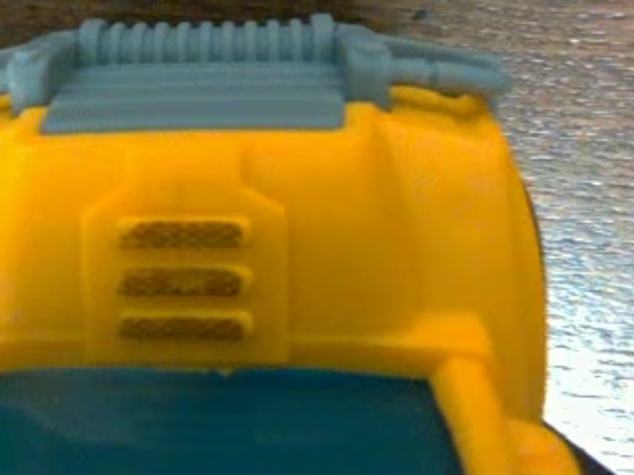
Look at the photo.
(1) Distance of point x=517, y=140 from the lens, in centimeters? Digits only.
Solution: 9.0
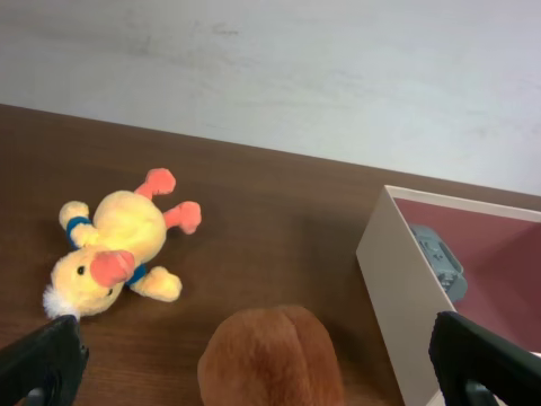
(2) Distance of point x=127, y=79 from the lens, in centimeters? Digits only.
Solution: 56.2
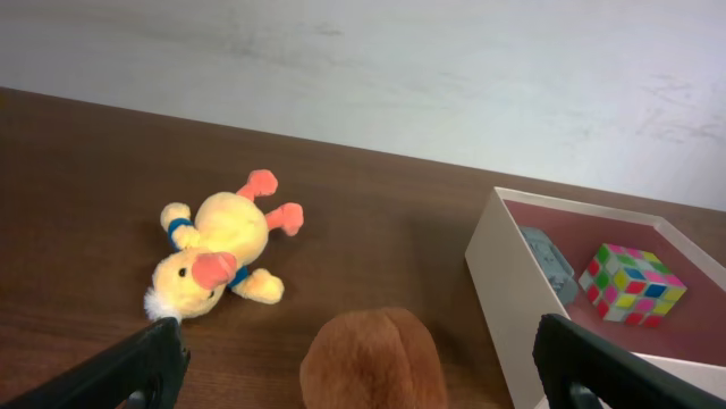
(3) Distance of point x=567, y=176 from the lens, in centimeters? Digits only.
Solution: 66.5
